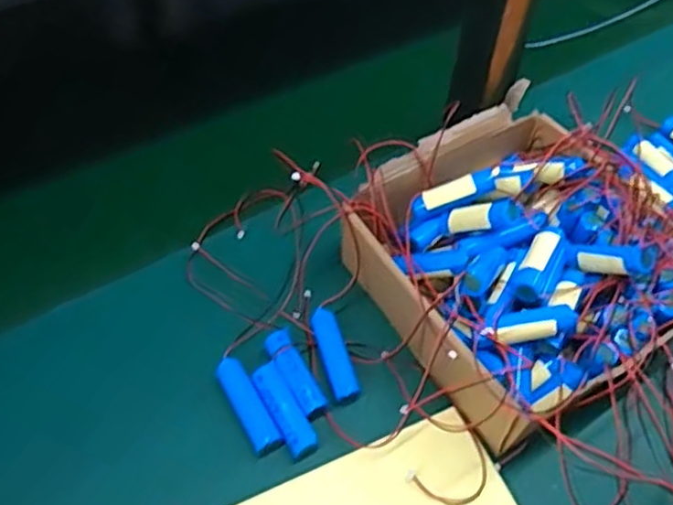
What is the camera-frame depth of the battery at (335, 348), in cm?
49.2
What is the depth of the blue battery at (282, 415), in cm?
46.9
